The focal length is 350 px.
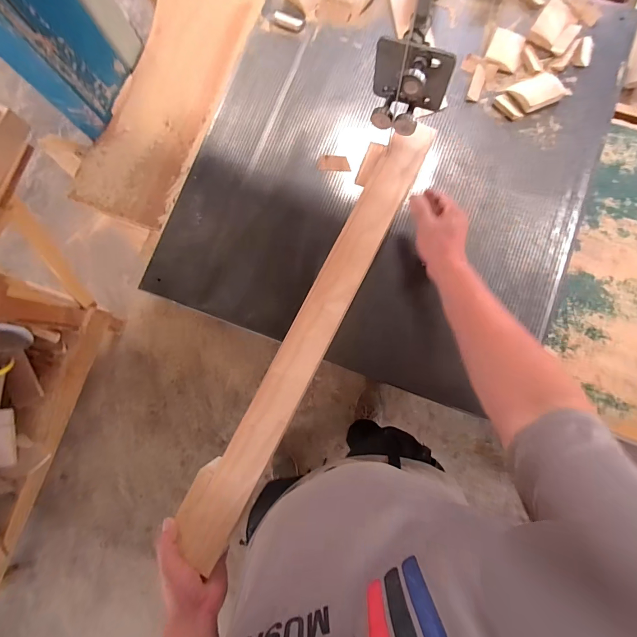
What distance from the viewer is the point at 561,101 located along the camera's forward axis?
613 mm

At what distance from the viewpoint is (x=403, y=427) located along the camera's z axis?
1.36m

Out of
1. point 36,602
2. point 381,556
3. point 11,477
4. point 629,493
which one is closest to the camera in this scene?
point 629,493

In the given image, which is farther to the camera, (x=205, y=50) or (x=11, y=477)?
(x=11, y=477)

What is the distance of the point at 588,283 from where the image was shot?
0.67 metres

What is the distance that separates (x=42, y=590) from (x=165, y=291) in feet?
5.30

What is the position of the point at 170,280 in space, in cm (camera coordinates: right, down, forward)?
(-25.6, -6.5, 60.6)

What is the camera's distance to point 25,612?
1.39 meters

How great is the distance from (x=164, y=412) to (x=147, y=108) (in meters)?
1.15

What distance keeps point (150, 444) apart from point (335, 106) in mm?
1404

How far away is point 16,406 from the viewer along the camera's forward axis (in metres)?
1.19

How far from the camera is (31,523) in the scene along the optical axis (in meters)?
1.42

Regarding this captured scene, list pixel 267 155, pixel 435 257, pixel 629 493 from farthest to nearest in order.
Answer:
pixel 267 155 > pixel 435 257 > pixel 629 493

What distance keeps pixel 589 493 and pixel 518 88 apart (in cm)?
65.4

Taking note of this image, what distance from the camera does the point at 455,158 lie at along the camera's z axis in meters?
0.61

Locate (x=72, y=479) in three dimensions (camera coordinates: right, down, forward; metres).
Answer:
(-1.000, 0.656, 1.426)

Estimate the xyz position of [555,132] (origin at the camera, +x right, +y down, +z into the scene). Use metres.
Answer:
(0.405, -0.317, 0.599)

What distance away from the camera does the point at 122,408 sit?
1464 mm

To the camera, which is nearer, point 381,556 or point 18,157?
point 381,556

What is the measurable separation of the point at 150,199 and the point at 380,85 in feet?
1.42

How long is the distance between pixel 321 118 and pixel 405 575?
0.67 metres

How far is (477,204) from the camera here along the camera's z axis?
1.930 ft

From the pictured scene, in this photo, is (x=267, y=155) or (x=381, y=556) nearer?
(x=381, y=556)
